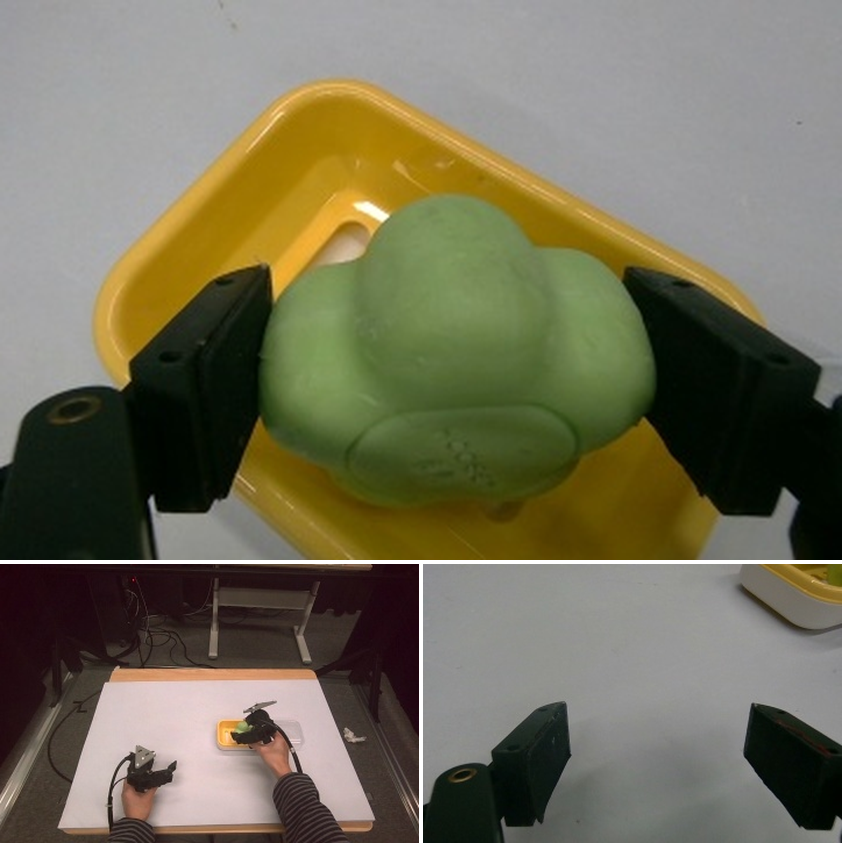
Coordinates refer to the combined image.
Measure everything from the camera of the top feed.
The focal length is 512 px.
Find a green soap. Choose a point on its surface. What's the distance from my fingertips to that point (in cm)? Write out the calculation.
Where the fingertips would meet: at (441, 310), depth ≈ 11.2 cm
Green soap: at (456, 353), depth ≈ 6.3 cm
Ahead = object depth - fingertip depth = 6.3 - 11.2 = -4.9 cm
Right of the fingertips ≈ -0.2 cm
Down from the fingertips ≈ 0.2 cm
Distance = √(ahead² + right² + down²) = √((-4.9)² + (-0.2)² + 0.2²) = 4.9 cm
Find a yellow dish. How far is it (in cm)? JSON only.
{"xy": [196, 251], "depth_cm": 12.7}
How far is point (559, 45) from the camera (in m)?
0.179
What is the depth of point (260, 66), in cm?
18.3
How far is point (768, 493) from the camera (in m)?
0.069
